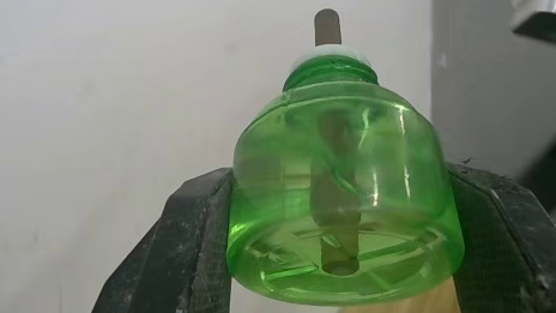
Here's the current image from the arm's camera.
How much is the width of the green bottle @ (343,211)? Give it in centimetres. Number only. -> 4.2
